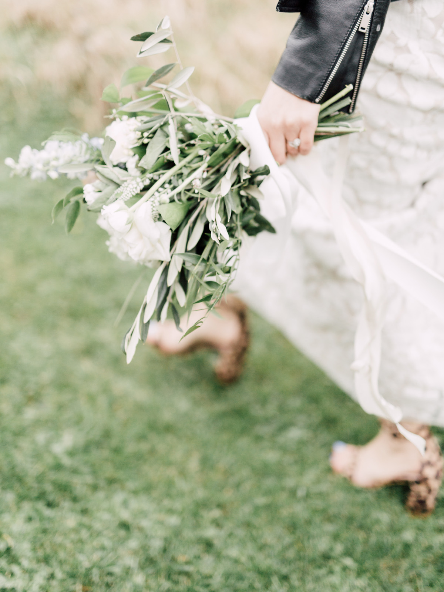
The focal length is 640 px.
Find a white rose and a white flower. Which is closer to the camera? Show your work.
White rose: at (135, 233), depth ≈ 70.5 cm
White flower: at (53, 158), depth ≈ 79.4 cm
Depths: 70.5 < 79.4
Closer: white rose
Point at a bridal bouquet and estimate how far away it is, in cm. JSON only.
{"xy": [166, 185], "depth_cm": 75.3}
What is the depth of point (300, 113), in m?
0.747
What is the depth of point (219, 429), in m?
1.184
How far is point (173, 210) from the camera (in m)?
0.731
